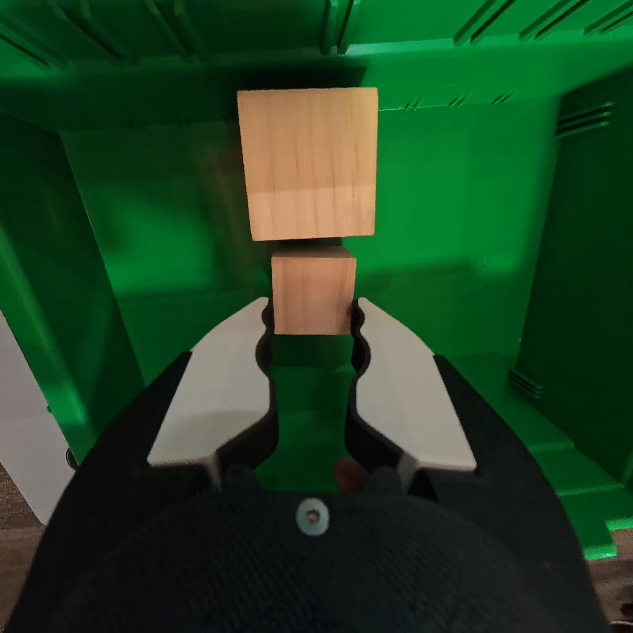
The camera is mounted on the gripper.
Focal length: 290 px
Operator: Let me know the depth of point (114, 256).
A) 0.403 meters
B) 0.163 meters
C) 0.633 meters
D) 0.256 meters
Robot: B
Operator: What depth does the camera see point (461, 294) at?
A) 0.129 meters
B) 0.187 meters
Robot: B
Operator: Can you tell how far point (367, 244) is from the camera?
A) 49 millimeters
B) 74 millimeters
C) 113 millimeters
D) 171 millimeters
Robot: D
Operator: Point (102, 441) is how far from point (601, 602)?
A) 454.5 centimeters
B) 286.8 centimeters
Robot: B
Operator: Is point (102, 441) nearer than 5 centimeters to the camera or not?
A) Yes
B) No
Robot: B
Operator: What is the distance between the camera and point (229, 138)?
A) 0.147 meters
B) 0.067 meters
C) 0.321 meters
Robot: A
